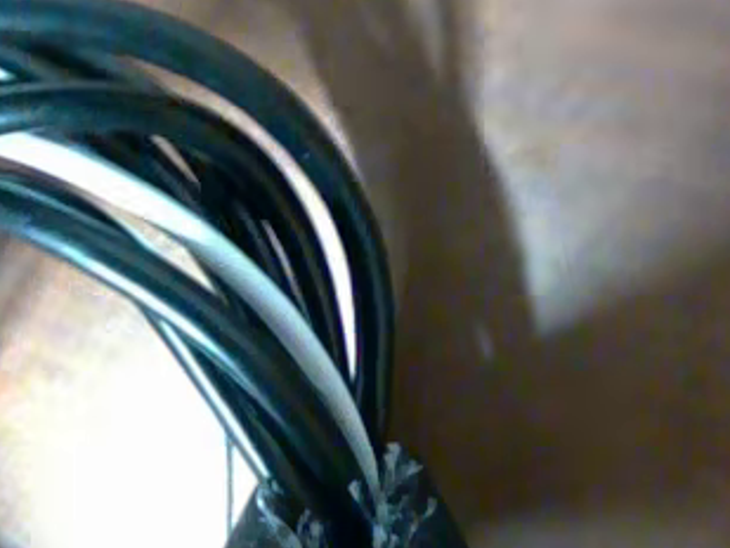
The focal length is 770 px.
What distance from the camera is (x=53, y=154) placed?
8.0cm

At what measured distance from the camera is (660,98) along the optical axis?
8.0 cm

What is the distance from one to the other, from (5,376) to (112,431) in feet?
0.08

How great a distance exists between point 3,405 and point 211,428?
0.141ft

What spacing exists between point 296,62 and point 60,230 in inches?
1.42

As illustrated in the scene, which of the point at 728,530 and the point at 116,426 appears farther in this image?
the point at 116,426

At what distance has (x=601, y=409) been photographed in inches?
3.43

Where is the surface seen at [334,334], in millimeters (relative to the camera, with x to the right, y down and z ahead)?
(-4, 7, 88)

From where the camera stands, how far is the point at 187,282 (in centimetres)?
8.1

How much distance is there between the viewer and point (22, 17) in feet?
0.24

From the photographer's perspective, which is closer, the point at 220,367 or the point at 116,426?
the point at 220,367

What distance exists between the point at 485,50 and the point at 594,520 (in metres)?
0.06

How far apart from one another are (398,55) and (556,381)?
0.138 feet

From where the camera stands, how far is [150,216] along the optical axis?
0.08 metres

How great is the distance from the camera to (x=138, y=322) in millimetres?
112

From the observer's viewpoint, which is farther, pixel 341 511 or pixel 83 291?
pixel 83 291

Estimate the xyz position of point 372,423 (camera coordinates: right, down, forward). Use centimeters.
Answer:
(0.1, 1.8, 9.2)

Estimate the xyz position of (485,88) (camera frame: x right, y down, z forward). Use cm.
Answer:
(1.4, -2.1, 8.7)

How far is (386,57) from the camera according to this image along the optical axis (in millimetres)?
92

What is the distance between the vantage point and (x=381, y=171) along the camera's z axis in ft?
0.31

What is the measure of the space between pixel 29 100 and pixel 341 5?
0.126 feet
